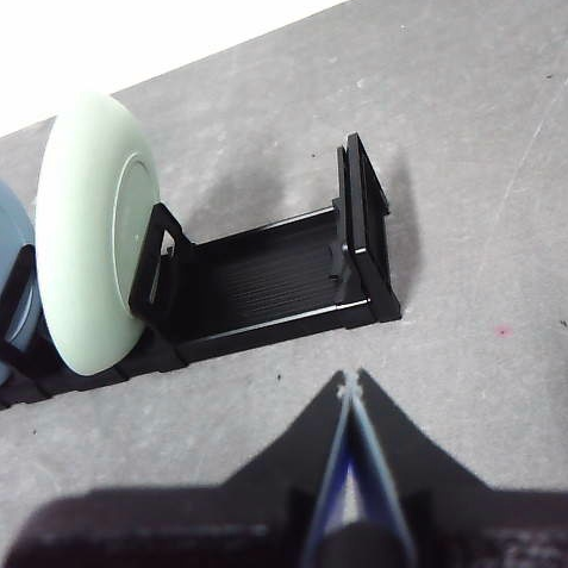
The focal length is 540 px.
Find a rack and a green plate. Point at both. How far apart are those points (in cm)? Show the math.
Rack: at (360, 229), depth ≈ 33.8 cm
Green plate: at (98, 229), depth ≈ 31.7 cm
Gap across the image ≈ 15.4 cm
Depth gap = 33.8 − 31.7 = 2.1 cm
Total distance = √(gap across the image² + depth gap²) = √(15.4² + 2.1²) = 15.5 cm
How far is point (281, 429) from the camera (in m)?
0.36
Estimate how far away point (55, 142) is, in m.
0.30
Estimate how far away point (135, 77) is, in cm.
77.3
